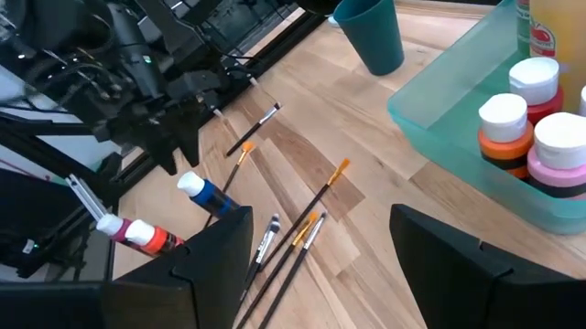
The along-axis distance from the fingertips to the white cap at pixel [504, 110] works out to 10 cm.
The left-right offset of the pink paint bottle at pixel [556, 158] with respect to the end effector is 14 cm to the right.
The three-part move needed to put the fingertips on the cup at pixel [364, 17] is 7 cm to the right, 10 cm up and 32 cm forward.
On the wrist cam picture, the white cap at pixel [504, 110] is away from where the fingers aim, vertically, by 2 cm up.
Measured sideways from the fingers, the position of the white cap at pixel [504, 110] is 12 cm to the right.
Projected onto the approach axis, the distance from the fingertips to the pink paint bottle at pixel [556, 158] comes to 6 cm.
